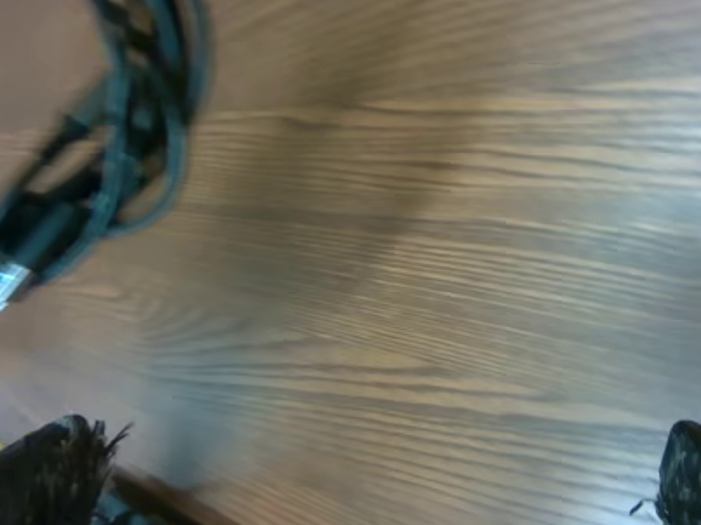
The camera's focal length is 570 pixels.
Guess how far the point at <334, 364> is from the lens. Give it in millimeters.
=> ~408 mm.
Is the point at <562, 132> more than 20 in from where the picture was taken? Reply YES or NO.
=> NO.
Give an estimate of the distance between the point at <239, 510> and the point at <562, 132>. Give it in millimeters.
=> ~411 mm.
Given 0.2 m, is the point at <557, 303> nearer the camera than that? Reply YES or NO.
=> NO.
